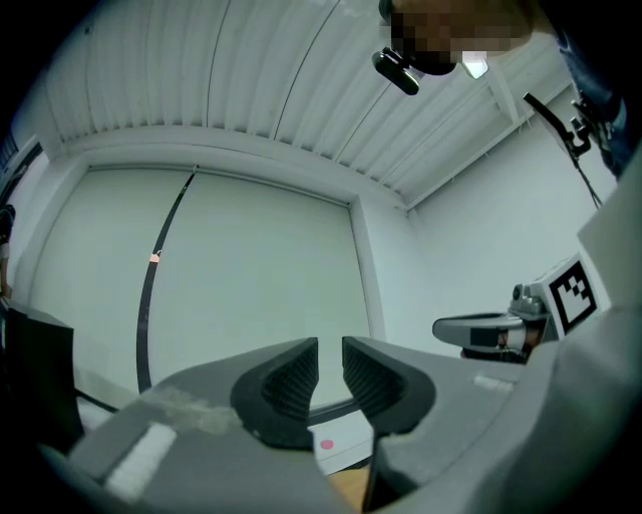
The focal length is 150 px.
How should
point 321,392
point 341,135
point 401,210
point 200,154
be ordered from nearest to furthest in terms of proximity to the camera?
point 321,392
point 200,154
point 341,135
point 401,210

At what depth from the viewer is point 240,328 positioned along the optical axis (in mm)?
862

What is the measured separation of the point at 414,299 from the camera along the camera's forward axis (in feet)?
4.47

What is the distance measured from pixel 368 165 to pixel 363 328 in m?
1.80

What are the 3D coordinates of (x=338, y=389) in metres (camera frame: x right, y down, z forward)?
(0.114, 0.964, 0.908)

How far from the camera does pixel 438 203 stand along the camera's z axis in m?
1.66

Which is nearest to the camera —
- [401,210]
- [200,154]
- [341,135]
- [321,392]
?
[321,392]

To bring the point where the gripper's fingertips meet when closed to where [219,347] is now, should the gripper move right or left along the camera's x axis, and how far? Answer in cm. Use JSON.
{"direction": "left", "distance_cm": 66.9}

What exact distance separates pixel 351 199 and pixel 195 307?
5.989 ft

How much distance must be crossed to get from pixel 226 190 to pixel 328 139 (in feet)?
3.71

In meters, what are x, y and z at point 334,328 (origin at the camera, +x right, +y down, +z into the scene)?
(0.088, 0.538, 1.097)

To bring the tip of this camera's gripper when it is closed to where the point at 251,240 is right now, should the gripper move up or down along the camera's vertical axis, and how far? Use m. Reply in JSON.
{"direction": "up", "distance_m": 0.199}

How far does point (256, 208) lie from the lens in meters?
1.24

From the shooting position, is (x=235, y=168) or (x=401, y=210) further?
(x=401, y=210)

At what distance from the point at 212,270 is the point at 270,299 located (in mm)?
465

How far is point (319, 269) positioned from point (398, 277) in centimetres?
78.7

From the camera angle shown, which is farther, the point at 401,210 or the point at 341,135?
the point at 401,210

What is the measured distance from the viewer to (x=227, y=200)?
114.5cm

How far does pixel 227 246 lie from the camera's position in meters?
1.02

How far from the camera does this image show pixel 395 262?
4.775 ft

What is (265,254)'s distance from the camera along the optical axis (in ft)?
3.67

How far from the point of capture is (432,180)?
5.274 ft

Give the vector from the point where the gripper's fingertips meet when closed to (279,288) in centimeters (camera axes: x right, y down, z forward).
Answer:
(-32.7, 16.3, 95.3)

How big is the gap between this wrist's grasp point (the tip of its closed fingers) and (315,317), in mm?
1045

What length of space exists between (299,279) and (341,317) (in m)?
0.46

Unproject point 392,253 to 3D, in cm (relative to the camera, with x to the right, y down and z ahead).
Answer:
(72.8, -5.7, 149.4)

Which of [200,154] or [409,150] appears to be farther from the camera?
[409,150]
